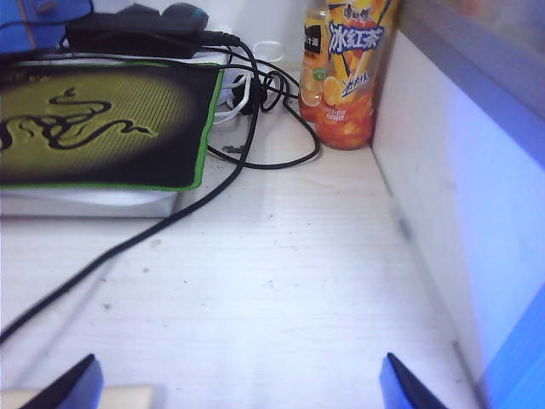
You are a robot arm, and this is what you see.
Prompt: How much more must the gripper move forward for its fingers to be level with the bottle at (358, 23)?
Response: 33.5 cm.

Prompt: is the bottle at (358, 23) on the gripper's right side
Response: Yes.

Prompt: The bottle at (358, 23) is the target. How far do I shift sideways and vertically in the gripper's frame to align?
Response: Right: 7.8 cm, then up: 3.5 cm.

